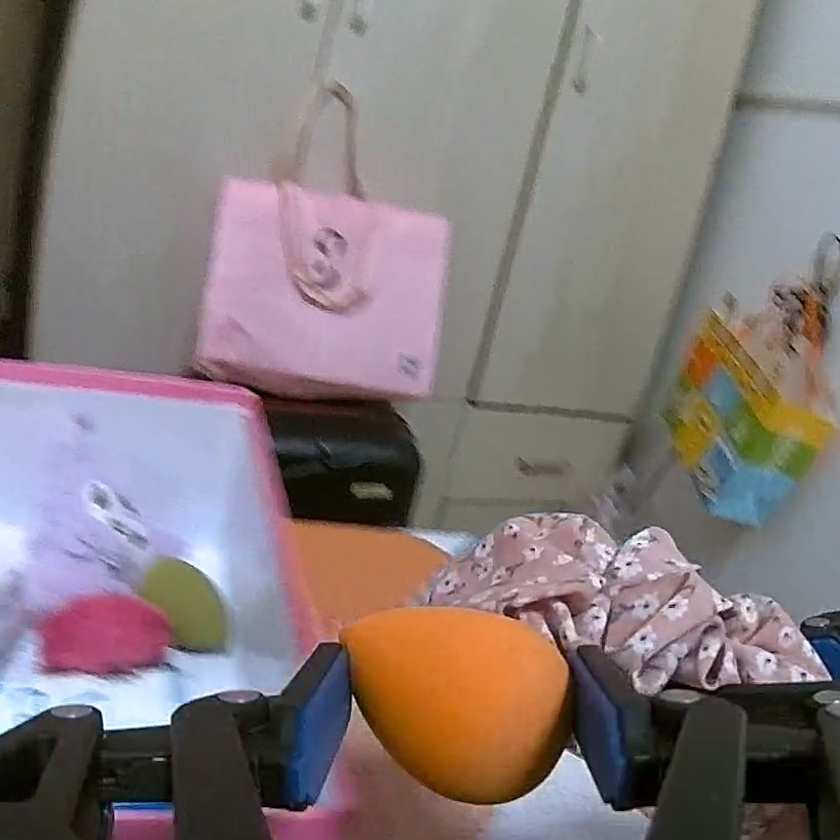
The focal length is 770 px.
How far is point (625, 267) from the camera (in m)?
1.224
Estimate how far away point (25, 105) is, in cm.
100.6
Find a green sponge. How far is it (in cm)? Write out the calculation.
Location: (182, 604)
Endpoints: (155, 559), (219, 650)
Size in the image = sqrt((219 - 155)^2 + (650 - 559)^2) = 111 px
True size: about 5.5 cm
Distance from the camera = focal length * true size / size in the image = 770 * 5.5 / 111 = 38.2 cm
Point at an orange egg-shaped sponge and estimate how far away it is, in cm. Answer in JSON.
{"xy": [460, 718], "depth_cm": 13.1}
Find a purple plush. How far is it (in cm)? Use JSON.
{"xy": [84, 495], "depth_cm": 36.2}
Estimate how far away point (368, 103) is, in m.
0.953
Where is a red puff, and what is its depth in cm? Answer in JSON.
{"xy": [104, 635], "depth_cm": 30.3}
